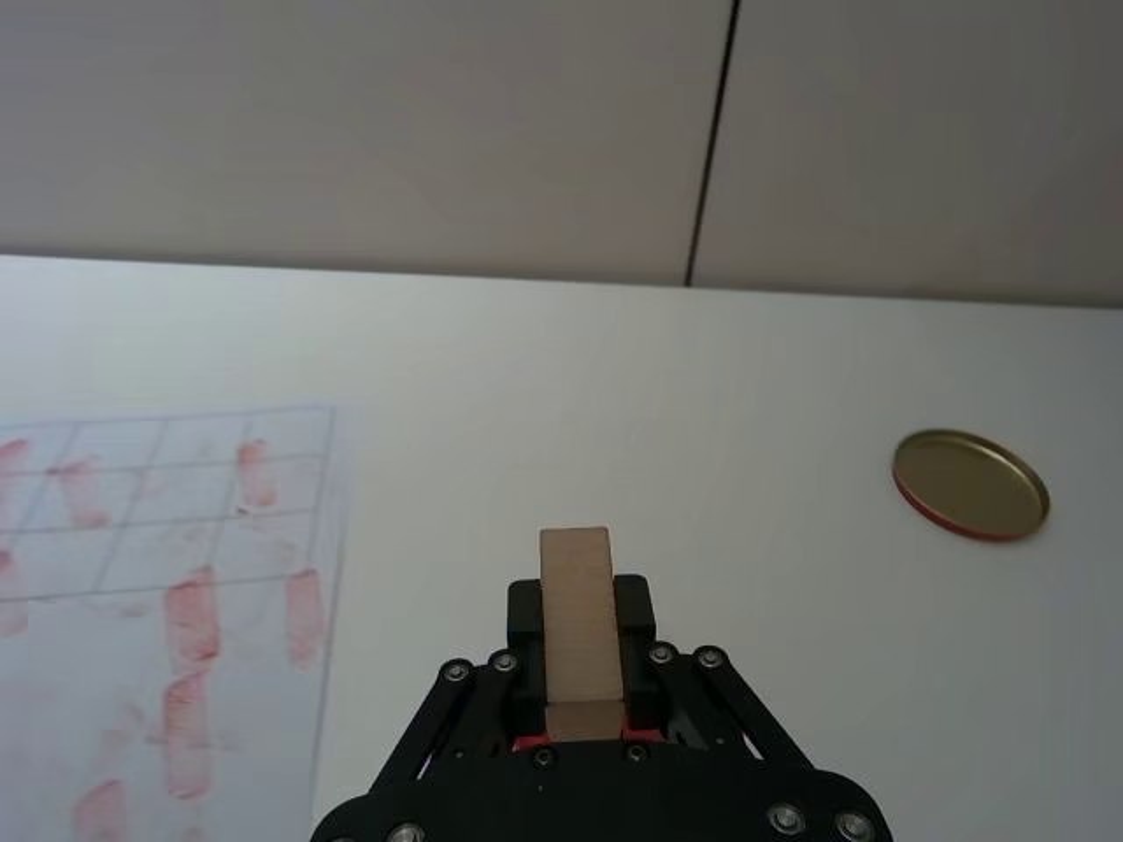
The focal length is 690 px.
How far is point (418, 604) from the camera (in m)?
0.26
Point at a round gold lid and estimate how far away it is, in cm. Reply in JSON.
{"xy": [969, 486], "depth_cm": 30.0}
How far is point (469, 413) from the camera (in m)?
0.32
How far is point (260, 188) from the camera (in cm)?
38.4
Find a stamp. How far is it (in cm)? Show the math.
Pixel: (578, 606)
Edge pixels: (542, 635), (619, 632)
Size in pixels = √((619 - 542)² + (635 - 632)²) = 77 px
Real size ≈ 1.8 cm
Distance from the camera = focal length · real size / size in pixels = 690 · 1.8 / 77 = 16.1 cm
